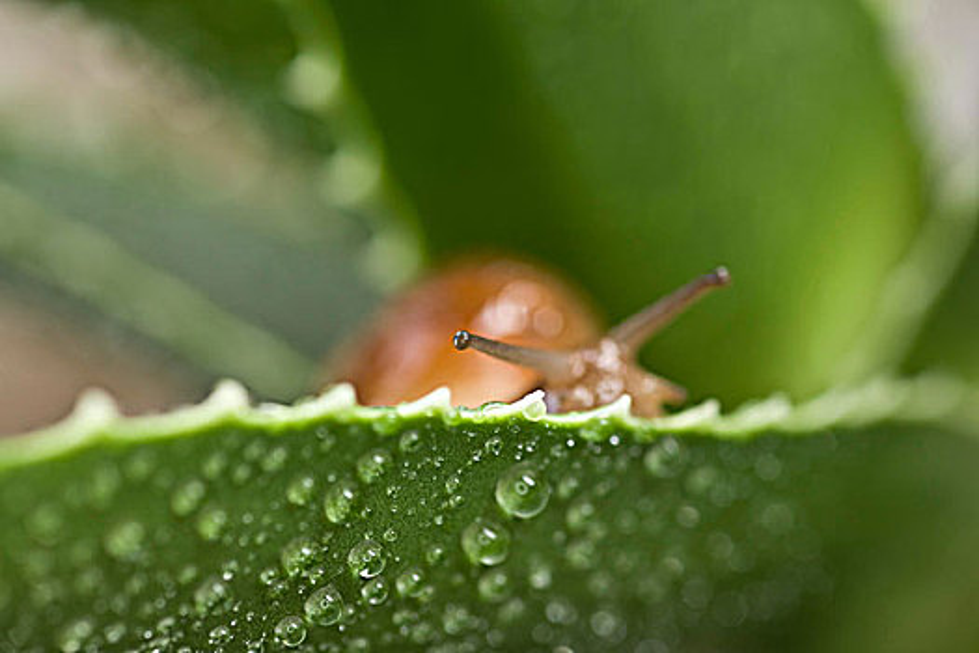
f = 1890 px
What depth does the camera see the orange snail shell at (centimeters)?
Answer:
roughly 13.6 cm
